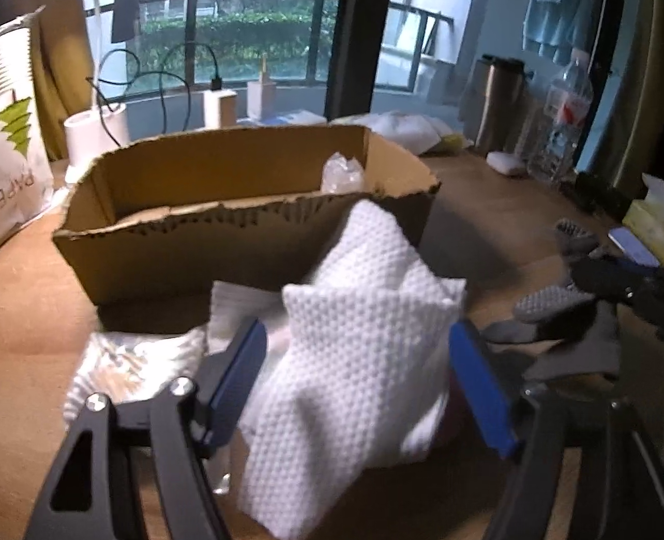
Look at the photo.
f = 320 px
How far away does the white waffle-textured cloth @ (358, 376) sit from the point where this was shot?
I'd estimate 0.118 m.
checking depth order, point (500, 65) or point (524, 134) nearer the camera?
It's point (500, 65).
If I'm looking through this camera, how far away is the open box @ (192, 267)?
0.181 m.
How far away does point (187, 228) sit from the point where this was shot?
Somewhere near 0.157 m.
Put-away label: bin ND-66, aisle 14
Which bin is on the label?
Bin ND-66.
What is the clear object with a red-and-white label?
It is a plastic bottle.
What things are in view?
A textured white cloth, a cardboard box, a clear plastic bottle, a metal tumbler, grey gloves, cables and a plastic-wrapped packet are in view, among other things.
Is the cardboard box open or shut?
The cardboard box is open at the top.
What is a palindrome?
A palindrome is a word or phrase that reads the same forwards and backwards, such as "level".
